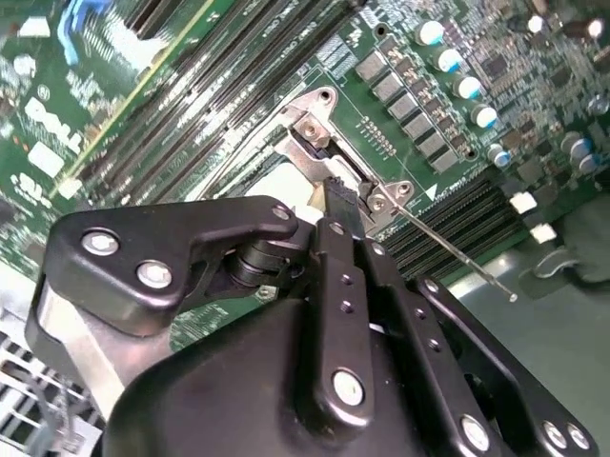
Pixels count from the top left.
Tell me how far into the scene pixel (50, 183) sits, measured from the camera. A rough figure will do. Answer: 18 centimeters or so.
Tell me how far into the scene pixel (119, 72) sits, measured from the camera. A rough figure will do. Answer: 15 centimeters or so.
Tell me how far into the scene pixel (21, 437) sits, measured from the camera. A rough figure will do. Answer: 23 centimeters or so.
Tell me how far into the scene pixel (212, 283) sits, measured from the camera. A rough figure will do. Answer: 11 centimeters or so.
